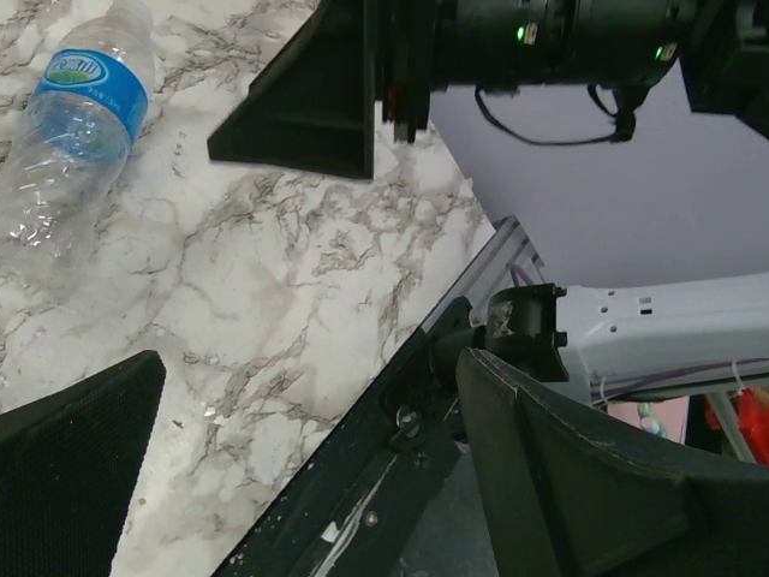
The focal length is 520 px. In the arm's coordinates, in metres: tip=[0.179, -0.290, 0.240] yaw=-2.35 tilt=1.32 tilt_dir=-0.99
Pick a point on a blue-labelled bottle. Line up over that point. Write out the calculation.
Blue-labelled bottle: at (30, 222)
Going straight down, the gripper lands at: (78, 433)
Offset right in the image ≈ -0.051 m
Offset up in the image ≈ 0.128 m
Image right, in the arm's axes = (cos(yaw), sin(yaw)) = (cos(-2.35), sin(-2.35)) = (-0.703, -0.711)
Image up, in the arm's axes = (-sin(yaw), cos(yaw)) = (0.711, -0.703)
Move = offset right × image right + offset up × image up = -0.051 × (-0.703, -0.711) + 0.128 × (0.711, -0.703) = (0.127, -0.054) m
Target = tip + move = (0.179, -0.290) + (0.127, -0.054) = (0.306, -0.344) m
Distance to move = √(0.127² + (-0.054)²) = 0.138 m
Lined up to begin with (within 0.02 m)? 0.138 ≥ 0.02, so no
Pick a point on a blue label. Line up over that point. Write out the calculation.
Blue label: at (87, 72)
Going straight down, the gripper lands at: (78, 433)
Offset right in the image ≈ -0.046 m
Offset up in the image ≈ 0.207 m
Image right, in the arm's axes = (cos(yaw), sin(yaw)) = (cos(-2.35), sin(-2.35)) = (-0.703, -0.711)
Image up, in the arm's axes = (-sin(yaw), cos(yaw)) = (0.711, -0.703)
Move = offset right × image right + offset up × image up = -0.046 × (-0.703, -0.711) + 0.207 × (0.711, -0.703) = (0.180, -0.113) m
Target = tip + move = (0.179, -0.290) + (0.180, -0.113) = (0.359, -0.403) m
Distance to move = √(0.180² + (-0.113)²) = 0.213 m
Lined up to begin with (within 0.02 m)? 0.213 ≥ 0.02, so no
